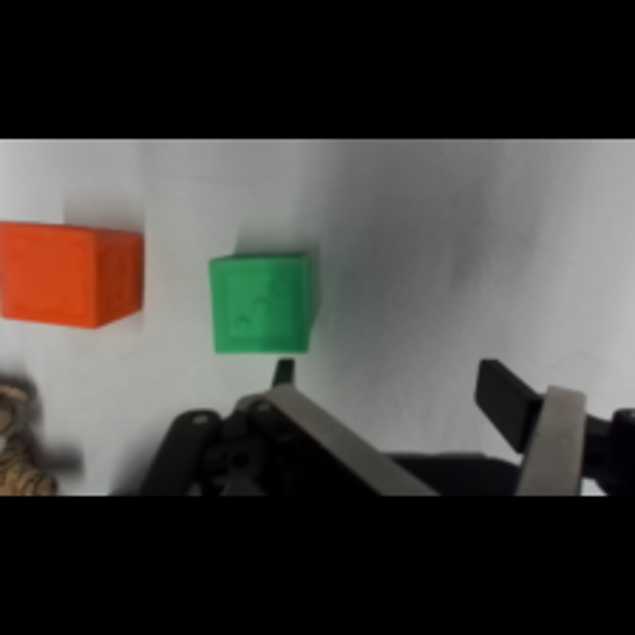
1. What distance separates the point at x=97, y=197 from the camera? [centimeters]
22.2
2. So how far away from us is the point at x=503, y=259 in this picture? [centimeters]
22.8
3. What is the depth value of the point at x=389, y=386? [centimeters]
24.5
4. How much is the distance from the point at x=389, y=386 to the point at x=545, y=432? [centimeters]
15.5
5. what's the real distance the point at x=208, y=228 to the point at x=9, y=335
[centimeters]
16.2
